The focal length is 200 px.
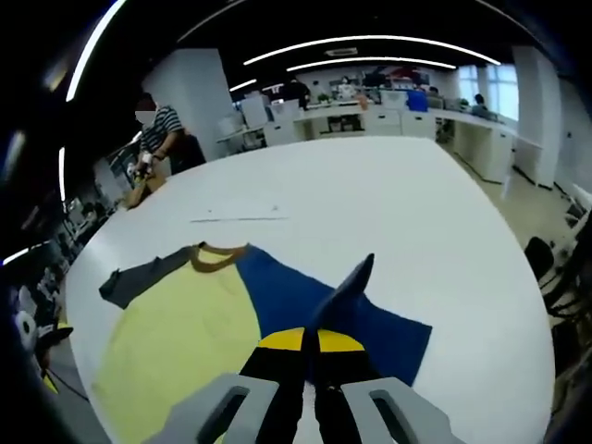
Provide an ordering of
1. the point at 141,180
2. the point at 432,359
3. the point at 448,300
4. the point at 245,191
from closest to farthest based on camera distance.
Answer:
the point at 432,359, the point at 448,300, the point at 245,191, the point at 141,180

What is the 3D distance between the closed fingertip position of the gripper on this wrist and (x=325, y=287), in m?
0.108

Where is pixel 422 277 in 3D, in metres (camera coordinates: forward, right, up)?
(0.212, 0.147, -0.050)

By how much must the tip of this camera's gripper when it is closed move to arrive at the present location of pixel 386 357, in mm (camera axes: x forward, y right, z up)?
(21, 65, -57)

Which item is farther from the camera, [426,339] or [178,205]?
[178,205]

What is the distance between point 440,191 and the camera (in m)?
0.345

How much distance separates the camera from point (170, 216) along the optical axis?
542 mm

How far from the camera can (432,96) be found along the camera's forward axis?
90.16 inches

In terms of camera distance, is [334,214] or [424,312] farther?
[334,214]

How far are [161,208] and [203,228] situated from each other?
1.419 feet

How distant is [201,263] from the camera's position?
313 mm

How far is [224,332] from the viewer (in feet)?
0.676

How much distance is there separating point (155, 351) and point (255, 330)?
0.173 m

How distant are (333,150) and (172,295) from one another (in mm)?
653

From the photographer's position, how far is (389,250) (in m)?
0.260

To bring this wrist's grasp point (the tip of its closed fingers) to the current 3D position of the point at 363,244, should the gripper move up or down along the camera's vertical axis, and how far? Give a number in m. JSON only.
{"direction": "up", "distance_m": 0.046}

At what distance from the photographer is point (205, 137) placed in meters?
2.176

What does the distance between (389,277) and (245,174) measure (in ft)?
1.944

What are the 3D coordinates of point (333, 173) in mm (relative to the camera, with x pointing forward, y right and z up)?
(492, 73, 170)

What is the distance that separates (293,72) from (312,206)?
602.6cm

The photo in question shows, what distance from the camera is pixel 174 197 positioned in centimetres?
69.9

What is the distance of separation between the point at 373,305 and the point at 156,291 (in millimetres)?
365

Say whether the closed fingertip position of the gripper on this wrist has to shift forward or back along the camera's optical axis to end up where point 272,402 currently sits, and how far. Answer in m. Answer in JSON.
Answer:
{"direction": "back", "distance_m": 0.081}

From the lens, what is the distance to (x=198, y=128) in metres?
2.035

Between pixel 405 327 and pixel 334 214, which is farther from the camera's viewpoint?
pixel 334 214

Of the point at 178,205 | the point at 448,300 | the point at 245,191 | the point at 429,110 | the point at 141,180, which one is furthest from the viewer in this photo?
the point at 429,110

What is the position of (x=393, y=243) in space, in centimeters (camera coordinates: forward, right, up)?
(26.7, 12.8, -0.8)
